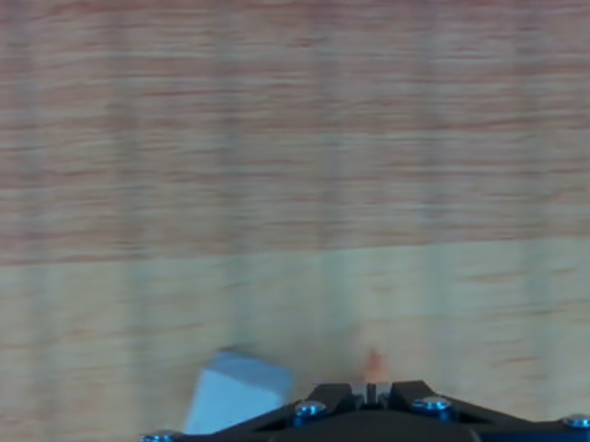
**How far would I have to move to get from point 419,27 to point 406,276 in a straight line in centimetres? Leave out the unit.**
9.8

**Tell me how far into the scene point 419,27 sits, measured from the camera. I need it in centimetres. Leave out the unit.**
27.6

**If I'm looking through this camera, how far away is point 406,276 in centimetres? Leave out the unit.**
28.4

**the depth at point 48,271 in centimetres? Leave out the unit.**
30.2

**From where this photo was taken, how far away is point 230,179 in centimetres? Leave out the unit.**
29.0

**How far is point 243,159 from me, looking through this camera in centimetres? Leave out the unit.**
28.9

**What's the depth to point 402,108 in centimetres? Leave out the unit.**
27.9

